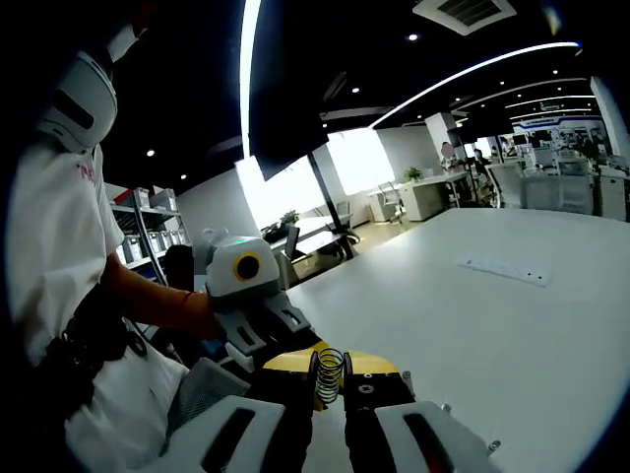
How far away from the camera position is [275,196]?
4.225 meters

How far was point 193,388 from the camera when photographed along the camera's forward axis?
0.218 meters

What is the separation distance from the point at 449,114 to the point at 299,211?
4.951 meters

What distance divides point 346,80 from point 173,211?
3.626 meters

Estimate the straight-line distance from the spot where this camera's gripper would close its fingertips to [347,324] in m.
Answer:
0.369

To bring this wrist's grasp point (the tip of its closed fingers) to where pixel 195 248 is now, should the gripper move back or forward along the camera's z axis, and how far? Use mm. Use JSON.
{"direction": "forward", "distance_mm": 57}

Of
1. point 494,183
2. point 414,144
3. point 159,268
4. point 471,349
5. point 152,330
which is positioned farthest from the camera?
point 414,144

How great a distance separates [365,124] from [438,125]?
6.877 feet

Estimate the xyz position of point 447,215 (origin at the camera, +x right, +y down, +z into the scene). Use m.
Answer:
(0.672, -0.207, 0.991)

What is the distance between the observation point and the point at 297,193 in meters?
4.333

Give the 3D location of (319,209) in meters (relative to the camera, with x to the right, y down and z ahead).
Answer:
(-0.111, -0.942, 4.447)

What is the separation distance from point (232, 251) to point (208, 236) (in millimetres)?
41

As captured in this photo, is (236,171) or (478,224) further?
(236,171)

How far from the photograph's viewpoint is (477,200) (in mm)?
3094

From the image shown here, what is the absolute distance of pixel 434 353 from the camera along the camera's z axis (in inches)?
11.56

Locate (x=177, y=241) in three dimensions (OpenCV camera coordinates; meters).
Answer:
(-2.181, -0.166, 2.548)

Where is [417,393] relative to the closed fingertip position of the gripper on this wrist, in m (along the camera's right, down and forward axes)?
(0.133, 0.145, 0.109)

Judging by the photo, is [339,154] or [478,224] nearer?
[478,224]

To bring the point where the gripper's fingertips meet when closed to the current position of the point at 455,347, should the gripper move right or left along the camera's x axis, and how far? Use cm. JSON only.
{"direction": "right", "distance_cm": 22.1}

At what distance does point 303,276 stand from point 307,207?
1937mm

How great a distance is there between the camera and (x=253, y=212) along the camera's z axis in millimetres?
4151

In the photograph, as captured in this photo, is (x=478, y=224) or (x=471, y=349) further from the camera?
(x=478, y=224)

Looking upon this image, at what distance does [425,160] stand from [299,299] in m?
6.066

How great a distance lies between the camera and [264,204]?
4189 millimetres

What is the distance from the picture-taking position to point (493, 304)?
12.42 inches

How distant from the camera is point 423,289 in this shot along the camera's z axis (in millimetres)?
488

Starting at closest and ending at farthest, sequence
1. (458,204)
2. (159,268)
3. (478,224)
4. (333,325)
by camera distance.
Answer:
(333,325) < (478,224) < (159,268) < (458,204)
